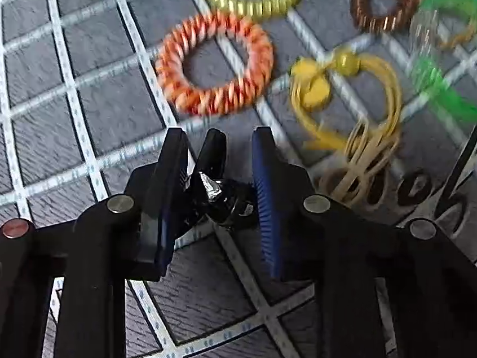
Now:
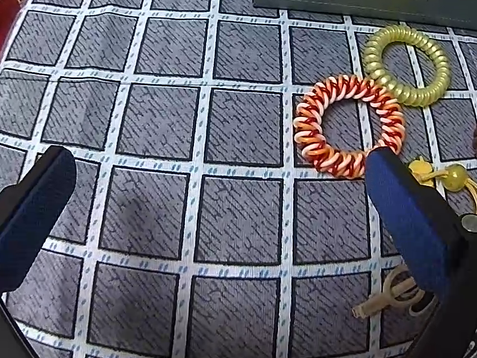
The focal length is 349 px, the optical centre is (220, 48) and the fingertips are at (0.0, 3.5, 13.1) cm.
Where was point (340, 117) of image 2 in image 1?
[204, 57]
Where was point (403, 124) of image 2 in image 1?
[269, 36]
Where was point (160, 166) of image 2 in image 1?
[62, 179]
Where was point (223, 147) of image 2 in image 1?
[107, 136]
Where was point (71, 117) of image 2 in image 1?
out of view
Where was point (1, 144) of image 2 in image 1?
out of view
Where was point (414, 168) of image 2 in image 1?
[297, 71]
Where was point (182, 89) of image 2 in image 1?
[52, 102]
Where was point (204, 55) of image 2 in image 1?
[60, 63]
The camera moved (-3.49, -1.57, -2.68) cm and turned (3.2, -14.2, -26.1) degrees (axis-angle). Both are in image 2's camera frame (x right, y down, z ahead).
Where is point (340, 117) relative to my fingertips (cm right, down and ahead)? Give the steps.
Same point in image 1: (204, 57)
Lens distortion: too large to triangulate
Estimated depth ≈ 16.1 cm
Right of the camera ≈ 5.9 cm
Down from the camera ≈ 3.3 cm
From the fingertips = (right, down, depth) - fingertips = (5.9, 3.3, 16.1) - (0.0, 3.5, 13.1) = (5.9, -0.2, 3.0) cm
If I closed now, would that point be between the fingertips? no
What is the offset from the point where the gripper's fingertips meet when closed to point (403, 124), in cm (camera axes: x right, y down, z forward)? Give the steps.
Same point in image 1: (269, 36)
Lens distortion: too large to triangulate
Estimated depth ≈ 15.0 cm
Right of the camera ≈ 8.9 cm
Down from the camera ≈ 3.7 cm
From the fingertips = (right, down, depth) - fingertips = (8.9, 3.7, 15.0) - (0.0, 3.5, 13.1) = (8.9, 0.2, 1.9) cm
If I closed now, would that point be between the fingertips? no
